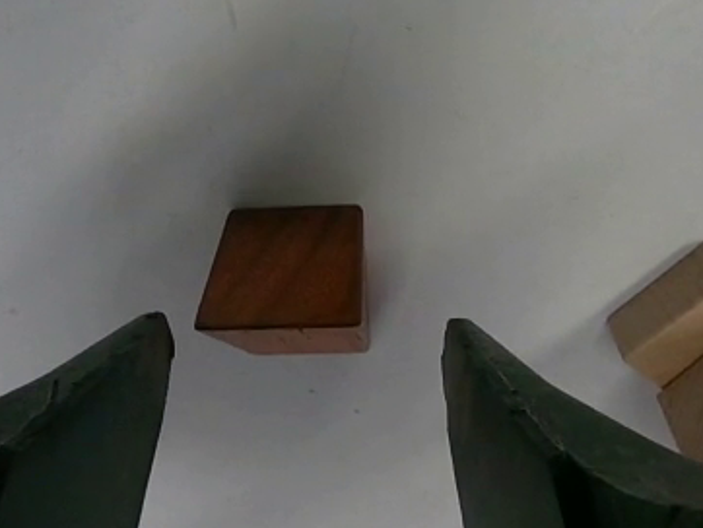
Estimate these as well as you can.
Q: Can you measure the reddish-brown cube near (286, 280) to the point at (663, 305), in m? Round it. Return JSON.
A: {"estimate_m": 0.09}
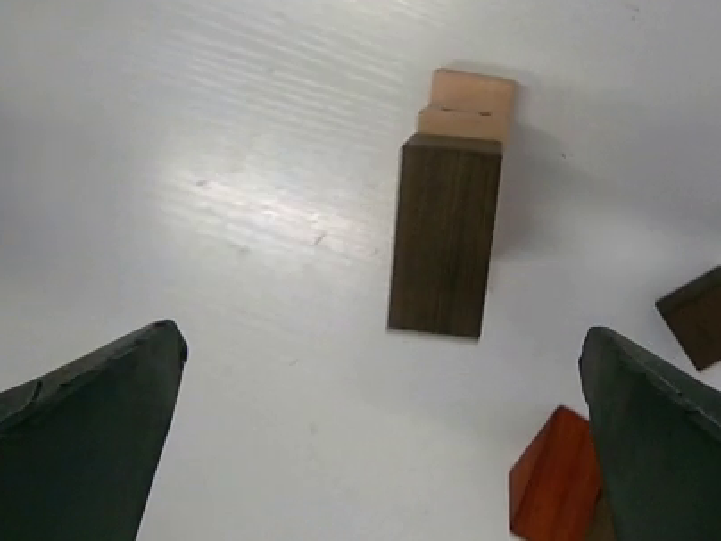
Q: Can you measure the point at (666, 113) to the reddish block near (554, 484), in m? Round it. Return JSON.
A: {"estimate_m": 0.15}
